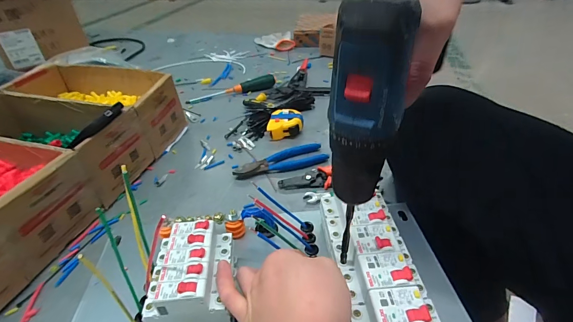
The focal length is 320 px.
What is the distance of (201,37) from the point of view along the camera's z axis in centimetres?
129.8

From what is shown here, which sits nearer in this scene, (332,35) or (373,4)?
(373,4)

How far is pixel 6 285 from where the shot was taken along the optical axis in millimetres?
369

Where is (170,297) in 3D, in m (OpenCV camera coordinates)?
(-0.101, 0.118, 0.280)

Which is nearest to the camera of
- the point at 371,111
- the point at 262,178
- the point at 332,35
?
the point at 371,111

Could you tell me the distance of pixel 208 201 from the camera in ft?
1.689

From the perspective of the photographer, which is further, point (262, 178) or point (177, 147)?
point (177, 147)

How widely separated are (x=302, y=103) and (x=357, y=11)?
0.557 meters

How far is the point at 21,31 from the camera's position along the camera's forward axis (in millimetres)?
961

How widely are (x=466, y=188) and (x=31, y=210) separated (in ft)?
1.797

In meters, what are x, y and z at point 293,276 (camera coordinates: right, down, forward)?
(0.006, 0.090, 0.250)

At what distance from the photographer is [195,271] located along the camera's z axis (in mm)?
297

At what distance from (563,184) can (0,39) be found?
1.352m

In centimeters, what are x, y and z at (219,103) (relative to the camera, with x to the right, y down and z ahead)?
(-16.5, -14.0, 78.7)

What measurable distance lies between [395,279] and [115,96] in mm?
669

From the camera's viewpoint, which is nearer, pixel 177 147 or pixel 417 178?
pixel 417 178

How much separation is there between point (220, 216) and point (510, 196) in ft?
1.212

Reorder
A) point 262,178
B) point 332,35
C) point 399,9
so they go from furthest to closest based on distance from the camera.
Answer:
point 332,35 → point 262,178 → point 399,9

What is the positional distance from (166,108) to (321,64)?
0.528 metres

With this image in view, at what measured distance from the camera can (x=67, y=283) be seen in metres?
0.394

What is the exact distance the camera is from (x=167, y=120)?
0.623m

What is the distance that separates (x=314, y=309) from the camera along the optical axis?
223 mm

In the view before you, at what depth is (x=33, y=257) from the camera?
395mm
